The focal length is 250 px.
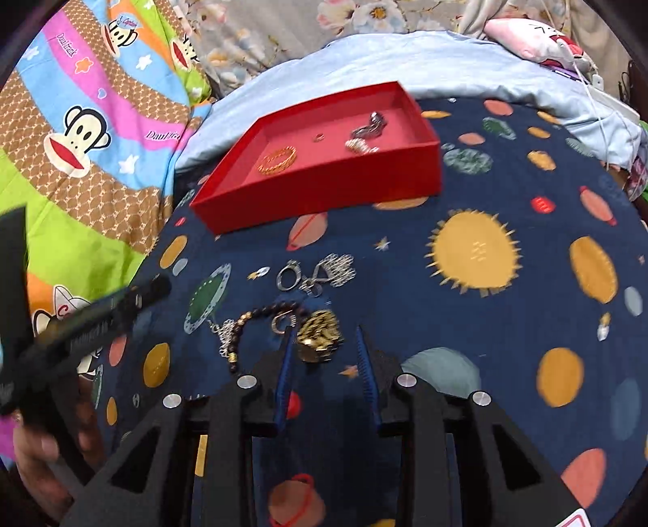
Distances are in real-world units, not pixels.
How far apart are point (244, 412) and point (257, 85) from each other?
3.377 feet

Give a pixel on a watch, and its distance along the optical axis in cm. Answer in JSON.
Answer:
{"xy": [371, 124], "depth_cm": 29.0}

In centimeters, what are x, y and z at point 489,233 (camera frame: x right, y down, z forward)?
(12.0, -2.9, 15.5)

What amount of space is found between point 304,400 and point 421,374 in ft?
0.230

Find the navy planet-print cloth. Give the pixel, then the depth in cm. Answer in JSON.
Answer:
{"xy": [506, 345], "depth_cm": 11.3}

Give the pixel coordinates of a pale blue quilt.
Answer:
(405, 61)

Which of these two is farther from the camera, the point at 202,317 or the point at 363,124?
the point at 363,124

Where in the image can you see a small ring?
(320,137)

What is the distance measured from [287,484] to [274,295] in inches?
5.39

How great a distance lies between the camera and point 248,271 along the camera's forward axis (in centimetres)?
21.6

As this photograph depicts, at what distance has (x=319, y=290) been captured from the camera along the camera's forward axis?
180 millimetres

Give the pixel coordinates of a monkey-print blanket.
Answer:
(81,122)

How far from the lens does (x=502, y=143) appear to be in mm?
208

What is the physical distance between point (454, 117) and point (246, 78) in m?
1.129

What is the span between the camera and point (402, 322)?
14.6 centimetres

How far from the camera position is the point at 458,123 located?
0.829 feet

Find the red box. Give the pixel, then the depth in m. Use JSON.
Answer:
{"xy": [324, 191], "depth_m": 0.203}

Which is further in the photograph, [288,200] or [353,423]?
[288,200]

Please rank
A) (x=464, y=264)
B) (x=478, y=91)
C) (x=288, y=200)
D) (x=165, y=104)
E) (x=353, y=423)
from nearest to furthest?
(x=353, y=423) → (x=464, y=264) → (x=288, y=200) → (x=478, y=91) → (x=165, y=104)

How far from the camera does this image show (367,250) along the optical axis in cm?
18.5

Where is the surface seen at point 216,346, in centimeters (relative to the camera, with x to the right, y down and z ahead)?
(-8.7, 5.8, 18.1)

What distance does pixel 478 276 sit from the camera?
0.143 metres

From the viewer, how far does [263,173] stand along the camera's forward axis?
0.308 metres
